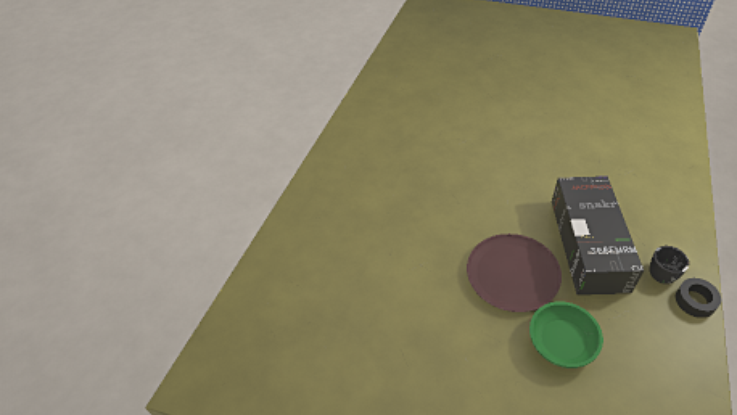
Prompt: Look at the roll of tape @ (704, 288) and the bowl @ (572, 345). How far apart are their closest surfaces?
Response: around 13 cm

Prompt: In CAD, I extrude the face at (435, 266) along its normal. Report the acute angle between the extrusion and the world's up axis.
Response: around 0°

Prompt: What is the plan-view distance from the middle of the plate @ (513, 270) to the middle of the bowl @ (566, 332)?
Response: around 12 cm

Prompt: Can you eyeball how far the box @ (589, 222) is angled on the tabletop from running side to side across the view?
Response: around 88°

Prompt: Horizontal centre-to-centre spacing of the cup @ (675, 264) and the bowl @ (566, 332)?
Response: around 20 cm

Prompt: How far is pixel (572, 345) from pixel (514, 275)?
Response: around 13 cm

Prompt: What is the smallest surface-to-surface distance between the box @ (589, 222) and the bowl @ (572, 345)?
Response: around 3 cm

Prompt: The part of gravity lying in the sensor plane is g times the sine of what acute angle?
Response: around 42°

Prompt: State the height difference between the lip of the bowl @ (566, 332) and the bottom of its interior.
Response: around 2 cm

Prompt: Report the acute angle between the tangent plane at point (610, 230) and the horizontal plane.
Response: around 0°

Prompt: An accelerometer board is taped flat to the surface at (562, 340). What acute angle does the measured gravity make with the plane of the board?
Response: around 90°

